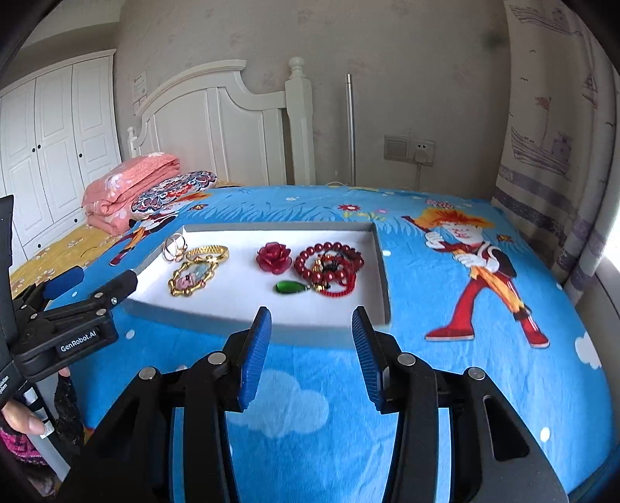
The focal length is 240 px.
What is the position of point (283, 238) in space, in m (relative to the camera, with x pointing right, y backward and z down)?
(-0.039, -0.320, -0.023)

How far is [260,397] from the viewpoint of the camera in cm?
15.1

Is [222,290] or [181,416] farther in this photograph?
[222,290]

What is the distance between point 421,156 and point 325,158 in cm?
35.6

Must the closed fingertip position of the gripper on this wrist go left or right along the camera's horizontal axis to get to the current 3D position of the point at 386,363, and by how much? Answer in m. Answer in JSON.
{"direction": "right", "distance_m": 0.025}

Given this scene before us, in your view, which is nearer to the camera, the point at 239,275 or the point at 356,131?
the point at 239,275

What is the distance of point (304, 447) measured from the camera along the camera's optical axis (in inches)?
4.64

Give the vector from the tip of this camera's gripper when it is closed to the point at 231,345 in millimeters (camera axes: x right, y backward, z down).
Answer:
(-33, 43, -1)

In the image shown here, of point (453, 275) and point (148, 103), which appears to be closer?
point (453, 275)

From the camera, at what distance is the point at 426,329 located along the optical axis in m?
0.192

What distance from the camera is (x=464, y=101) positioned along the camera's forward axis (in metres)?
0.529

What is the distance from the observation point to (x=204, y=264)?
0.891ft

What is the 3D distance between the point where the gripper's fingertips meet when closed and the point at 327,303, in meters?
0.101

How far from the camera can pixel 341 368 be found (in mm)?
170

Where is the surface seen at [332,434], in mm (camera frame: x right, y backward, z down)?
(14, -125, 118)

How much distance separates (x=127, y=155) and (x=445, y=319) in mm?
2384

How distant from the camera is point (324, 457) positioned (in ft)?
0.363

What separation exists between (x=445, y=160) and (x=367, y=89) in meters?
0.357

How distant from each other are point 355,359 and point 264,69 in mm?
1050

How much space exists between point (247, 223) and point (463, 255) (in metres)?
0.307

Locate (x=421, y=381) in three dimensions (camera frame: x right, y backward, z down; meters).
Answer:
(0.035, -0.063, 0.040)

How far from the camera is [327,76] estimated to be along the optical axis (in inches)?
26.92

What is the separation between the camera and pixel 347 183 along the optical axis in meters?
0.866

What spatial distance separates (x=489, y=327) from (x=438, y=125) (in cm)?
70.8

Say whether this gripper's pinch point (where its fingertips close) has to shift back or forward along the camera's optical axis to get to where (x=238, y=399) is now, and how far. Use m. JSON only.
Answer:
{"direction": "back", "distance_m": 0.066}

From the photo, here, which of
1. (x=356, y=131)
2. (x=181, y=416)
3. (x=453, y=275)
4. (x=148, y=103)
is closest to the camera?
(x=181, y=416)

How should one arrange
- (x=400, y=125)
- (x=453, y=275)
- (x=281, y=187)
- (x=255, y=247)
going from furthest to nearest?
1. (x=400, y=125)
2. (x=281, y=187)
3. (x=255, y=247)
4. (x=453, y=275)
